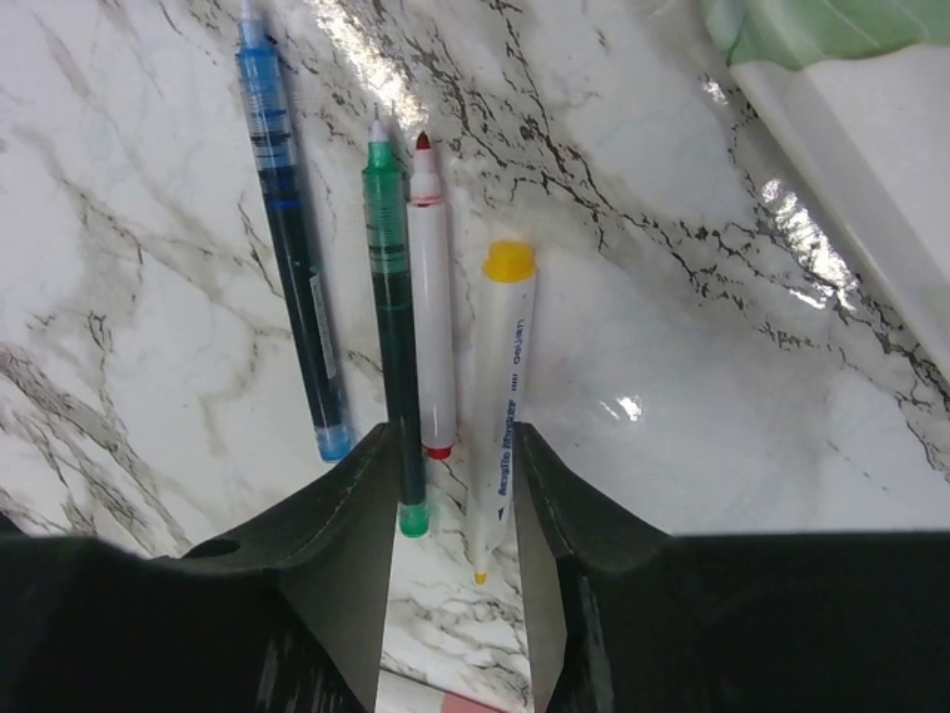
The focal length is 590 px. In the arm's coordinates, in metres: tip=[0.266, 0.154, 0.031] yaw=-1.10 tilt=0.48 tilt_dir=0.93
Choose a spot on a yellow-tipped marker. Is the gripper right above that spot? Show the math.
Yellow-tipped marker: at (502, 401)
Where the gripper would land: (466, 413)
Error right in the picture ≈ 0.011 m
Error up in the picture ≈ 0.008 m
Picture right, in the arm's axes = (cos(yaw), sin(yaw)) = (cos(-1.10), sin(-1.10)) = (0.454, -0.891)
Picture up, in the arm's axes = (-sin(yaw), cos(yaw)) = (0.891, 0.454)
Move = error right · picture right + error up · picture up = 0.011 · (0.454, -0.891) + 0.008 · (0.891, 0.454) = (0.012, -0.006) m
Target = tip + move = (0.266, 0.154) + (0.012, -0.006) = (0.278, 0.148) m
Length of the move = √(0.012² + (-0.006)²) = 0.013 m
Lined up (within 0.02 m)? 0.013 < 0.02, so yes
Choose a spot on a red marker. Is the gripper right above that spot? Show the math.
Red marker: at (431, 297)
Where the gripper would land: (466, 413)
Error right in the picture ≈ -0.009 m
Error up in the picture ≈ 0.034 m
Picture right, in the arm's axes = (cos(yaw), sin(yaw)) = (cos(-1.10), sin(-1.10)) = (0.454, -0.891)
Picture up, in the arm's axes = (-sin(yaw), cos(yaw)) = (0.891, 0.454)
Move = error right · picture right + error up · picture up = -0.009 · (0.454, -0.891) + 0.034 · (0.891, 0.454) = (0.026, 0.023) m
Target = tip + move = (0.266, 0.154) + (0.026, 0.023) = (0.292, 0.177) m
Length of the move = √(0.026² + 0.023²) = 0.035 m
Lined up (within 0.02 m)? 0.035 ≥ 0.02, so no
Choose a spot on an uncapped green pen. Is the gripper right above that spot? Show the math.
Uncapped green pen: at (395, 327)
Where the gripper would land: (466, 413)
Error right in the picture ≈ -0.017 m
Error up in the picture ≈ 0.026 m
Picture right, in the arm's axes = (cos(yaw), sin(yaw)) = (cos(-1.10), sin(-1.10)) = (0.454, -0.891)
Picture up, in the arm's axes = (-sin(yaw), cos(yaw)) = (0.891, 0.454)
Move = error right · picture right + error up · picture up = -0.017 · (0.454, -0.891) + 0.026 · (0.891, 0.454) = (0.015, 0.027) m
Target = tip + move = (0.266, 0.154) + (0.015, 0.027) = (0.281, 0.181) m
Length of the move = √(0.015² + 0.027²) = 0.031 m
Lined up (within 0.02 m)? 0.031 ≥ 0.02, so no
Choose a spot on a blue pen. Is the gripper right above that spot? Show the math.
Blue pen: at (293, 253)
Where the gripper would land: (466, 413)
Error right in the picture ≈ -0.043 m
Error up in the picture ≈ 0.044 m
Picture right, in the arm's axes = (cos(yaw), sin(yaw)) = (cos(-1.10), sin(-1.10)) = (0.454, -0.891)
Picture up, in the arm's axes = (-sin(yaw), cos(yaw)) = (0.891, 0.454)
Move = error right · picture right + error up · picture up = -0.043 · (0.454, -0.891) + 0.044 · (0.891, 0.454) = (0.020, 0.058) m
Target = tip + move = (0.266, 0.154) + (0.020, 0.058) = (0.286, 0.212) m
Length of the move = √(0.020² + 0.058²) = 0.061 m
Lined up (within 0.02 m)? 0.061 ≥ 0.02, so no
